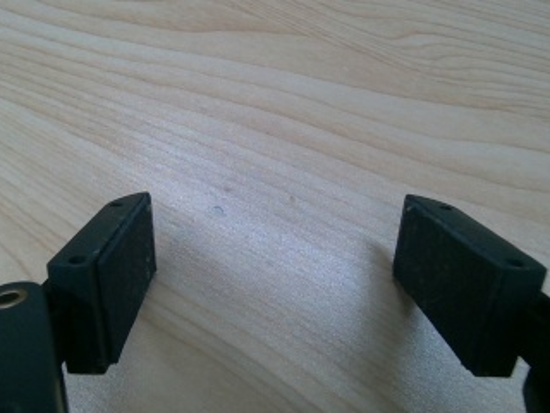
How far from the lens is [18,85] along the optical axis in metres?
0.128

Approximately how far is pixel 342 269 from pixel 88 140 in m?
0.091

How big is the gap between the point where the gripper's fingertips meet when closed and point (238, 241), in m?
0.012

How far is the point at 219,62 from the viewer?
139mm

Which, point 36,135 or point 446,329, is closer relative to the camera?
point 446,329

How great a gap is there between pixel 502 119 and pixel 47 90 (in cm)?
16.2

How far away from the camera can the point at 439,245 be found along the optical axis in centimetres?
7.7

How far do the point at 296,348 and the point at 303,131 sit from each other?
0.069 meters

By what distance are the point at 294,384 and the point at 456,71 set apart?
0.125 metres

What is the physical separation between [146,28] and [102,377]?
128 mm

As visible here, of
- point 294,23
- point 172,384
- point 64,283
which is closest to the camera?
point 64,283

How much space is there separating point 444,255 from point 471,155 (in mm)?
66

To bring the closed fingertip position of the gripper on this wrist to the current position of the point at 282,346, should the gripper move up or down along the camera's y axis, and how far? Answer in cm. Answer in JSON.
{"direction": "down", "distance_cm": 2.7}

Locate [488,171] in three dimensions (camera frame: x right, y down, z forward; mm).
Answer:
(68, -11, 125)

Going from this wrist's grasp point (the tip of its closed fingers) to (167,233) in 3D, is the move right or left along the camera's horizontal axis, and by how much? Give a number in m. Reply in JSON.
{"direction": "left", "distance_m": 0.031}

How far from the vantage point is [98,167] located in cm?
11.5

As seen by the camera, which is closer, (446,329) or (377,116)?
(446,329)

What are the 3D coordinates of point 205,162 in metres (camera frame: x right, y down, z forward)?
(-0.023, -0.014, 0.119)

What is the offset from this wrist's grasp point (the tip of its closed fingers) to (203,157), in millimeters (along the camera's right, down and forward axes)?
(-23, -24, 7)

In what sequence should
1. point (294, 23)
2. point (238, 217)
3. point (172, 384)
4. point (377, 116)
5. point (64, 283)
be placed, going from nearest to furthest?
point (64, 283), point (172, 384), point (238, 217), point (377, 116), point (294, 23)

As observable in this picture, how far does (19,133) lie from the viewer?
4.67 inches

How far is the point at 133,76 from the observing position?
13.4 cm

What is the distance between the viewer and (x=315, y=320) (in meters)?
0.099

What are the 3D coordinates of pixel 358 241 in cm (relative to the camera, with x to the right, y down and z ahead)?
(2.4, 1.0, 11.0)

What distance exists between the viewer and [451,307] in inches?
2.86

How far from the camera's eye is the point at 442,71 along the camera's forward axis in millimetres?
145

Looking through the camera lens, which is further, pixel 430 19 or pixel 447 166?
pixel 430 19
